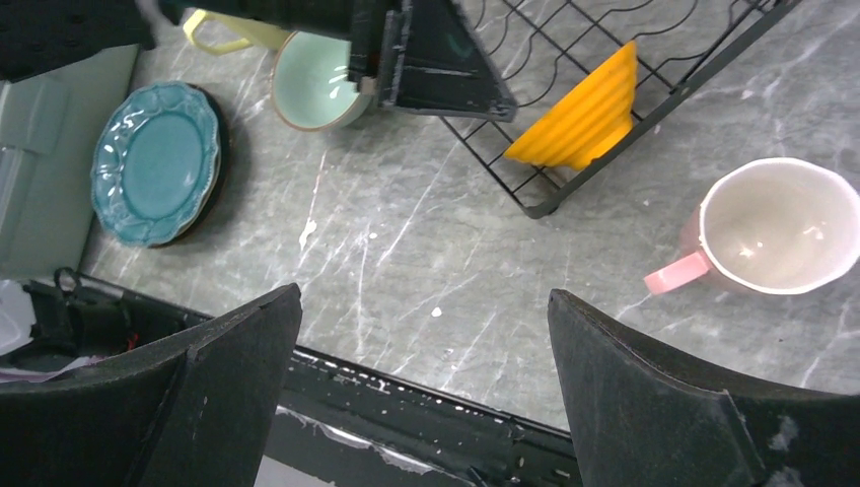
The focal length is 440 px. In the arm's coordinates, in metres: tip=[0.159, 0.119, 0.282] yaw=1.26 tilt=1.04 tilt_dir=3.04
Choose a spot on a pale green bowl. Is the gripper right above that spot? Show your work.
Pale green bowl: pixel (320, 103)
Spot straight below the gripper: (535, 300)
Error right in the image ≈ -0.219 m
Error up in the image ≈ 0.214 m
Image right, in the arm's axes = (cos(yaw), sin(yaw)) = (cos(1.26), sin(1.26)) = (0.306, 0.952)
Image up, in the arm's axes = (-sin(yaw), cos(yaw)) = (-0.952, 0.306)
Move = error right * image right + error up * image up = -0.219 * (0.306, 0.952) + 0.214 * (-0.952, 0.306) = (-0.271, -0.143) m
New position = tip + move = (0.159, 0.119) + (-0.271, -0.143) = (-0.112, -0.024) m
Length of the move = sqrt((-0.271)^2 + (-0.143)^2) = 0.306 m
Lined up (within 0.02 m)? 0.306 >= 0.02, so no
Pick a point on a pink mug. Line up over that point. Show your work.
Pink mug: pixel (772, 228)
Spot straight below the gripper: (535, 300)
Error right in the image ≈ 0.177 m
Error up in the image ≈ 0.050 m
Image right, in the arm's axes = (cos(yaw), sin(yaw)) = (cos(1.26), sin(1.26)) = (0.306, 0.952)
Image up, in the arm's axes = (-sin(yaw), cos(yaw)) = (-0.952, 0.306)
Move = error right * image right + error up * image up = 0.177 * (0.306, 0.952) + 0.050 * (-0.952, 0.306) = (0.007, 0.184) m
New position = tip + move = (0.159, 0.119) + (0.007, 0.184) = (0.166, 0.303) m
Length of the move = sqrt(0.007^2 + 0.184^2) = 0.184 m
Lined up before the move (within 0.02 m)? 0.184 >= 0.02, so no
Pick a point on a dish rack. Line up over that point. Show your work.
Dish rack: pixel (548, 38)
Spot straight below the gripper: (535, 300)
Error right in the image ≈ 0.024 m
Error up in the image ≈ 0.246 m
Image right, in the arm's axes = (cos(yaw), sin(yaw)) = (cos(1.26), sin(1.26)) = (0.306, 0.952)
Image up, in the arm's axes = (-sin(yaw), cos(yaw)) = (-0.952, 0.306)
Move = error right * image right + error up * image up = 0.024 * (0.306, 0.952) + 0.246 * (-0.952, 0.306) = (-0.227, 0.098) m
New position = tip + move = (0.159, 0.119) + (-0.227, 0.098) = (-0.068, 0.217) m
Length of the move = sqrt((-0.227)^2 + 0.098^2) = 0.247 m
Lined up before the move (within 0.02 m)? 0.247 >= 0.02, so no
